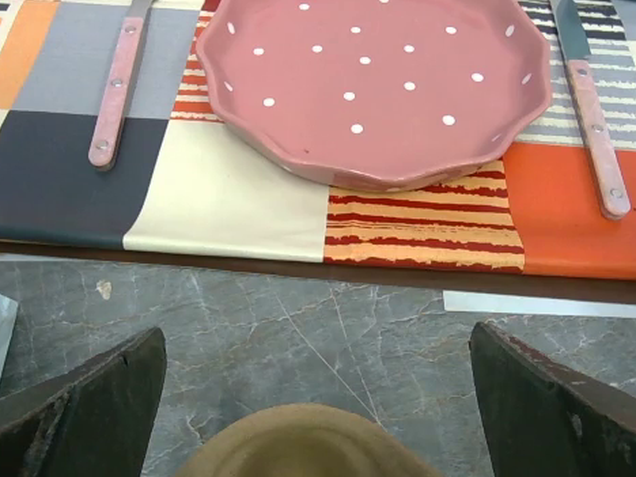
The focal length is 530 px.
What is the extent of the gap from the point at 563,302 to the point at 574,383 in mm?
154

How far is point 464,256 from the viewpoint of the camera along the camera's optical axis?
242 millimetres

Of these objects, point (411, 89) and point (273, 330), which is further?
point (411, 89)

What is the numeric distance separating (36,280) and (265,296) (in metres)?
0.107

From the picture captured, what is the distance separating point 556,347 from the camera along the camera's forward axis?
0.228 m

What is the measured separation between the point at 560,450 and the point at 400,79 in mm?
252

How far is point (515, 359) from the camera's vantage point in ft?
0.386

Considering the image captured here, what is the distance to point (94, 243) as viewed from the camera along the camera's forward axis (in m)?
0.253

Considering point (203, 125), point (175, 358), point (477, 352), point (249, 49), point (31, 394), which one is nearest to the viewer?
point (31, 394)

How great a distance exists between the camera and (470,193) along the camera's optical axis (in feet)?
0.899

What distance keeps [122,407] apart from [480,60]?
0.283 meters

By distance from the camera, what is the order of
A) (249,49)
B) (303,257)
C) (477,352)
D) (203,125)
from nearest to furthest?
(477,352), (303,257), (203,125), (249,49)

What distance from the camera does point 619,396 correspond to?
97 millimetres

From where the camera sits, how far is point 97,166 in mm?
278

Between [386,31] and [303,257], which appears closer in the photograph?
[303,257]

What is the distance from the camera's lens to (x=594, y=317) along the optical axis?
237 millimetres

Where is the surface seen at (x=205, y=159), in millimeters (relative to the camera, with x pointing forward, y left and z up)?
(284, 59, 41)

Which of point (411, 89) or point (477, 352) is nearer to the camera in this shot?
point (477, 352)

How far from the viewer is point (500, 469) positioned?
0.123 m

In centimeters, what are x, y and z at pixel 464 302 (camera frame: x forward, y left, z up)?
(24.1, -6.7, -2.9)

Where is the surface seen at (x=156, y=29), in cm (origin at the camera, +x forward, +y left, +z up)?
(34.6, 10.2, 13.2)

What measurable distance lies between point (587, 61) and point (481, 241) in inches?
6.50

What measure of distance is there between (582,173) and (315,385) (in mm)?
181
